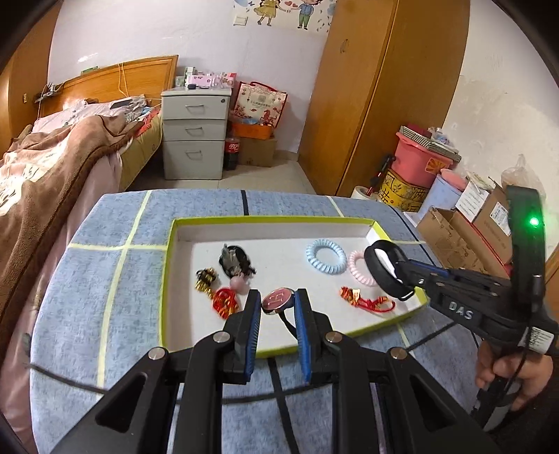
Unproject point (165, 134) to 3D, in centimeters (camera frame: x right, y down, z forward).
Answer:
(-63.2, -60.5, 100.1)

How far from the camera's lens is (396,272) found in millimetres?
192

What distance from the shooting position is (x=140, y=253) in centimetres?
21.2

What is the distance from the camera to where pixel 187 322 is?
0.560ft

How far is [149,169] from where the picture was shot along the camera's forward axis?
1254mm

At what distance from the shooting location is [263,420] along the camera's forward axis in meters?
0.123

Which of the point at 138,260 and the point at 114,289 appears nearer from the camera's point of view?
the point at 114,289

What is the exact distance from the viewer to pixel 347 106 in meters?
0.923

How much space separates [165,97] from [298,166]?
1.164 meters

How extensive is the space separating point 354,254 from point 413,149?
0.867 metres

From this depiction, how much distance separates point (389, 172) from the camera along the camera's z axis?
0.968m

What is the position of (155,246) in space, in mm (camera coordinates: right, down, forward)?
(-141, 7, 225)

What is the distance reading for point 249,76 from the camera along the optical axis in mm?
1218

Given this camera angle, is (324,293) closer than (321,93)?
Yes

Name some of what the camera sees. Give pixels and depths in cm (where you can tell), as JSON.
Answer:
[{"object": "blue coil hair tie", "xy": [325, 255]}, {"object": "red cord ornament", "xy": [368, 304]}, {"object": "bed", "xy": [52, 163]}, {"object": "green-rimmed tray", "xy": [167, 279], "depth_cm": 17.4}, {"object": "dark hair clip", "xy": [234, 261], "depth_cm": 22.0}, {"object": "pink round pendant", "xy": [278, 300], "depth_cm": 12.3}]

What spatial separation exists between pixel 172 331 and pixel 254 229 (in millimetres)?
148

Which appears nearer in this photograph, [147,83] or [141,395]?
[141,395]

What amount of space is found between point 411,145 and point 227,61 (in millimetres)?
1315
